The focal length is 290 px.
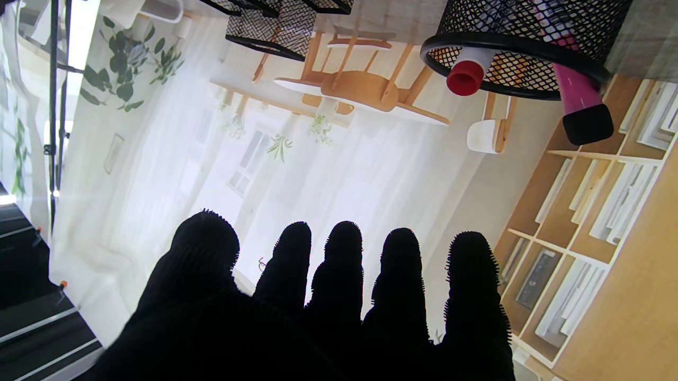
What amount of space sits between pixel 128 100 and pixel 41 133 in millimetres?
597

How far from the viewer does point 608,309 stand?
0.318 metres

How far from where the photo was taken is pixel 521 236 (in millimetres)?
366

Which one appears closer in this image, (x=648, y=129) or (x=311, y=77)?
(x=648, y=129)

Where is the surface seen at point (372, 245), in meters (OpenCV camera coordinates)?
(0.066, 0.082, 0.467)

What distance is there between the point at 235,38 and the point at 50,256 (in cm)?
141.0

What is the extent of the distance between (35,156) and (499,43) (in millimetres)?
1834

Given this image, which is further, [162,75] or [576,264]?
[162,75]

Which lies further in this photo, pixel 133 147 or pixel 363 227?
pixel 133 147

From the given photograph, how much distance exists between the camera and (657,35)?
0.240 meters

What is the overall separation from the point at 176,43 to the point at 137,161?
15.51 inches

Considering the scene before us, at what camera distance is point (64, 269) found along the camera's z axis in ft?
3.623

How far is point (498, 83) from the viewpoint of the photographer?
0.188m

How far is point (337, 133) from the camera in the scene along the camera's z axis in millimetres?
530

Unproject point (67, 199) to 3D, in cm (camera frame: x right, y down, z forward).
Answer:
(-108.7, 2.2, 117.5)

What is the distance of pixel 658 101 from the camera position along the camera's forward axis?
12.57 inches

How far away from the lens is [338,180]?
0.515 m
